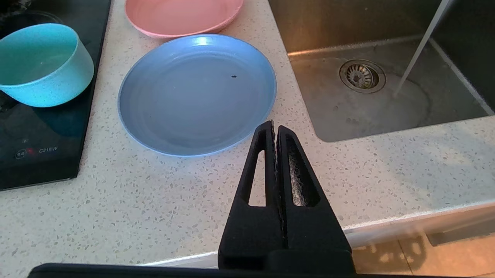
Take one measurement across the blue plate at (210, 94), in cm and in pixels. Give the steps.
Actual size: about 20.0 cm
Edges: (117, 104), (276, 87)
Size in pixels = sqrt((276 - 117)^2 + (104 - 87)^2) = 160 px
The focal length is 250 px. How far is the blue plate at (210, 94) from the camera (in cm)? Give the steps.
Depth = focal length * actual size / size in pixels = 250 * 20.0 / 160 = 31.2 cm
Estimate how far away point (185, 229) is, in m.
0.26
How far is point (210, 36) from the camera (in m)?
0.36
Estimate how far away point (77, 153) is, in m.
0.31
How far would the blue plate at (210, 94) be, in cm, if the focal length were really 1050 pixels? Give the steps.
Depth = focal length * actual size / size in pixels = 1050 * 20.0 / 160 = 131.2 cm
